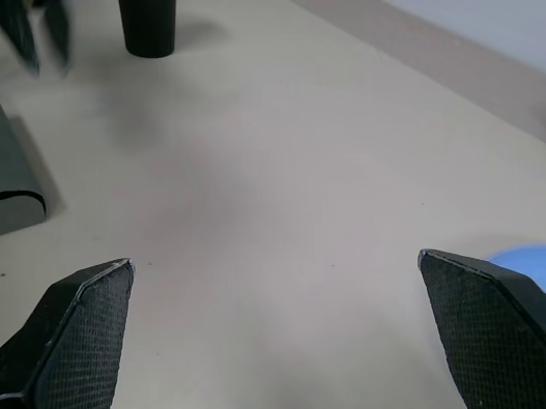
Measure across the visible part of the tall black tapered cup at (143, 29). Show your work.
True size: about 6.4 cm
Endpoints: (123, 29), (175, 29)
Size in the image = 175 - 123 = 52 px
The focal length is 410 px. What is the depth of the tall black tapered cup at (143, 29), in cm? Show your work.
Distance from the camera = focal length * true size / size in the image = 410 * 6.4 / 52 = 50.5 cm
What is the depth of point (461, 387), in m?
0.082
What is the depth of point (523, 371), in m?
0.065
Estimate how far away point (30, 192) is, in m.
0.280
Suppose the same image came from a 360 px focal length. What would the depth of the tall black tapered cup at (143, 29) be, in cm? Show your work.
Distance from the camera = focal length * true size / size in the image = 360 * 6.4 / 52 = 44.3 cm
